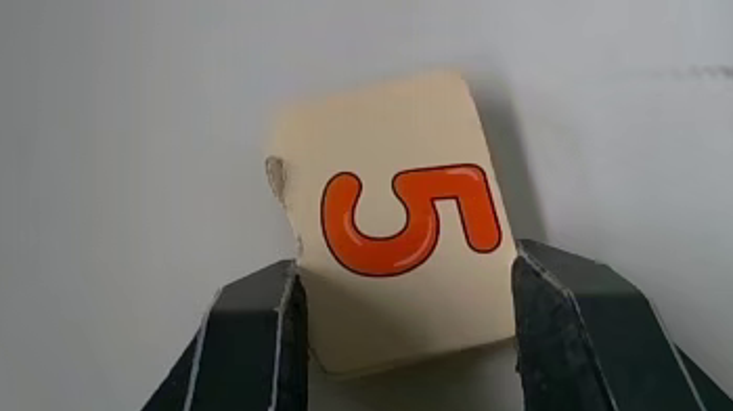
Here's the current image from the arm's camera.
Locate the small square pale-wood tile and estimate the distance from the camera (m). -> x=390, y=223, 0.101 m
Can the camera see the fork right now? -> no
